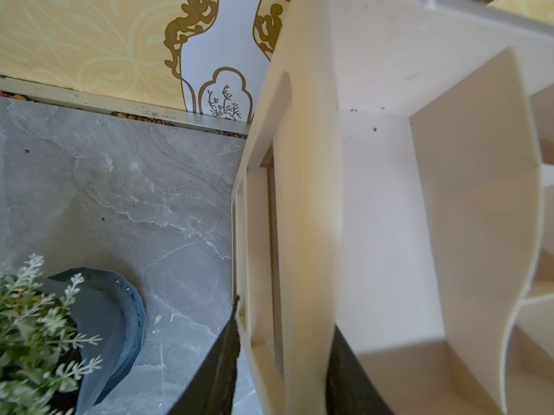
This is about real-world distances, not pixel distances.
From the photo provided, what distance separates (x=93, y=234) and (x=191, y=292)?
0.455 ft

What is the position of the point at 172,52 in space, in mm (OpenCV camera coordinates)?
(-128, -177, 277)

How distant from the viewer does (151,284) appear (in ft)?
0.961

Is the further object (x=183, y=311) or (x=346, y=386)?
(x=183, y=311)

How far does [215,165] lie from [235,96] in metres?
0.101

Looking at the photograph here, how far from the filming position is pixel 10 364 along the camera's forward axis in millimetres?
136

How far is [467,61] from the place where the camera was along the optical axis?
0.117m

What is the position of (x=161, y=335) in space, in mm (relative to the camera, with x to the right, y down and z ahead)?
(-140, 145, 283)

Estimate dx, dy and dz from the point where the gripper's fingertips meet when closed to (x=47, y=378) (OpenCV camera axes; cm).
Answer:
(-12.8, 4.2, 3.5)

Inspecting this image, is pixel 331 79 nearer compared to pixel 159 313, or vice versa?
pixel 331 79

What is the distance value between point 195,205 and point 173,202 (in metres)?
0.030

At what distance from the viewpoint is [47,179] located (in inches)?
11.38

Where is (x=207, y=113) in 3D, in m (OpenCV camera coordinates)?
(-0.115, -0.146, 0.379)

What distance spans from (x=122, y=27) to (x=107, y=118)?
4.90 inches

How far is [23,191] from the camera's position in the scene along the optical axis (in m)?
0.280

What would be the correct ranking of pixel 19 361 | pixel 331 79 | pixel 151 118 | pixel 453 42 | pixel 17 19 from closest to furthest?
pixel 331 79 < pixel 453 42 < pixel 19 361 < pixel 17 19 < pixel 151 118

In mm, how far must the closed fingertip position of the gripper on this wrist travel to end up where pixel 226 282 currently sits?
235

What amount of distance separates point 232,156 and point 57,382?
11.36 inches

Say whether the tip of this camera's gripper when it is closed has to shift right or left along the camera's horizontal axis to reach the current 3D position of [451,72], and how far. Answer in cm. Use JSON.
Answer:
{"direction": "right", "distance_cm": 9.4}

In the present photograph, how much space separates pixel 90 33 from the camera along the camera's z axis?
25.6 cm

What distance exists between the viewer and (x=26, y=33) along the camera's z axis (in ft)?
0.845

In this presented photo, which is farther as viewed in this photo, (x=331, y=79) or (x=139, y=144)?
(x=139, y=144)

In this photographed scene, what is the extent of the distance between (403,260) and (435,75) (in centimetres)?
10.7

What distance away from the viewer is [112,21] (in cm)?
24.3

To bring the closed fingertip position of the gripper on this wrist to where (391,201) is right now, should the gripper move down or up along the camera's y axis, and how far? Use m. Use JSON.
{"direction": "up", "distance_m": 0.052}

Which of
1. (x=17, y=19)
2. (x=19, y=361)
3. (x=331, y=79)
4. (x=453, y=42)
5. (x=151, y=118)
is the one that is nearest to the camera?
(x=331, y=79)

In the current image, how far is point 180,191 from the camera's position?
0.328m
